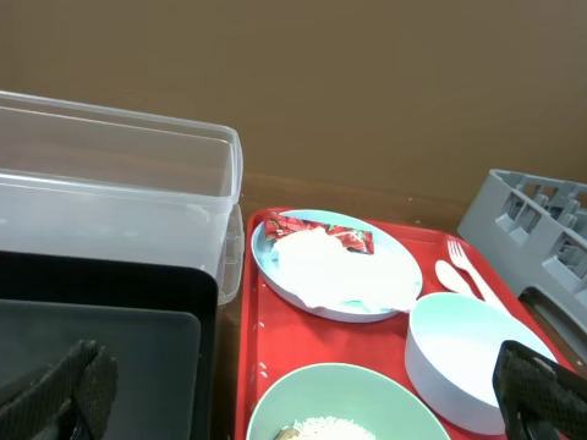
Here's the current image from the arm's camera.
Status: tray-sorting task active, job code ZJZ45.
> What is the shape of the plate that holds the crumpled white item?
The plate is round.
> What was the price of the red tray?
The photo cannot show its price.
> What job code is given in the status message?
The job code is ZJZ45.
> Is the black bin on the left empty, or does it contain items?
It appears empty.
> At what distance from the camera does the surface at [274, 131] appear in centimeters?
59.8 cm
